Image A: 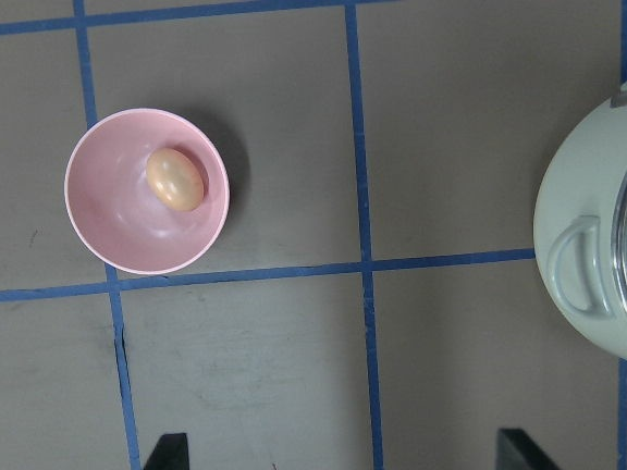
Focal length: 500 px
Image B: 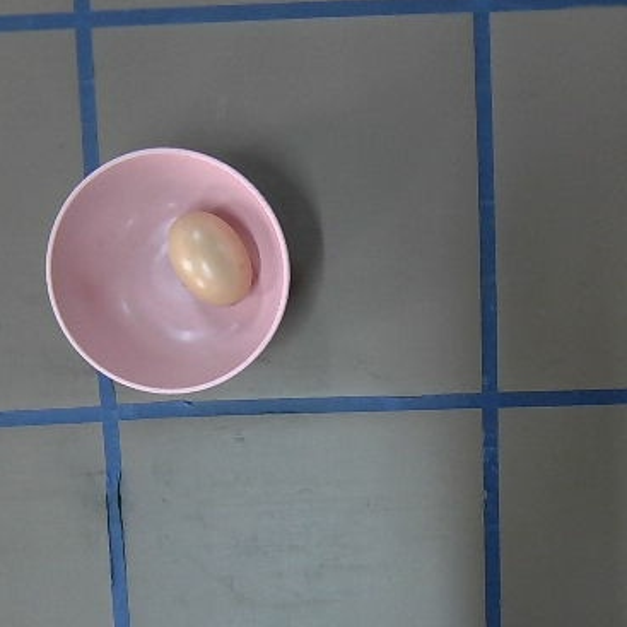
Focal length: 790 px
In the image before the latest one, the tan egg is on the left.
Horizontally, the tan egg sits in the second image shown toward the left.
